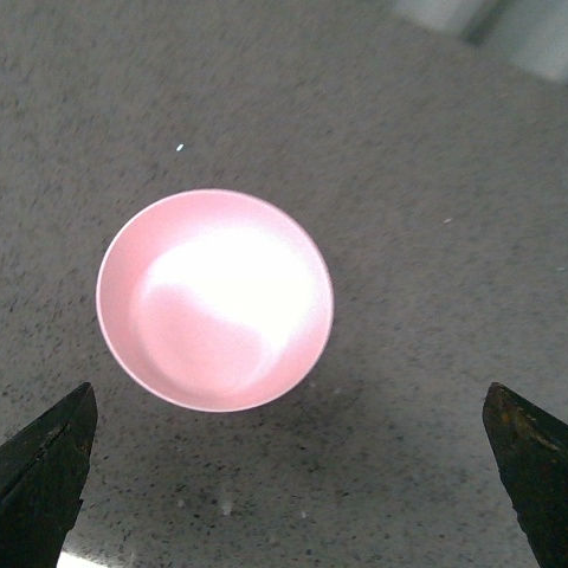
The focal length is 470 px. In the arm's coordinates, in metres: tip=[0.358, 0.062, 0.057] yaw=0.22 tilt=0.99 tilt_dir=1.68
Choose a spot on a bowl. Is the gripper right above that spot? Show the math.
Bowl: pixel (214, 301)
Spot straight below the gripper: (202, 470)
Offset right in the picture ≈ 0.002 m
Offset up in the picture ≈ 0.095 m
Picture right, in the arm's axes = (cos(yaw), sin(yaw)) = (cos(0.22), sin(0.22)) = (0.976, 0.218)
Picture up, in the arm's axes = (-sin(yaw), cos(yaw)) = (-0.218, 0.976)
Move = offset right · picture right + offset up · picture up = 0.002 · (0.976, 0.218) + 0.095 · (-0.218, 0.976) = (-0.019, 0.093) m
Target = tip + move = (0.358, 0.062) + (-0.019, 0.093) = (0.339, 0.155) m
Length of the move = √((-0.019)² + 0.093²) = 0.095 m
Lined up (within 0.02 m)? 0.095 ≥ 0.02, so no
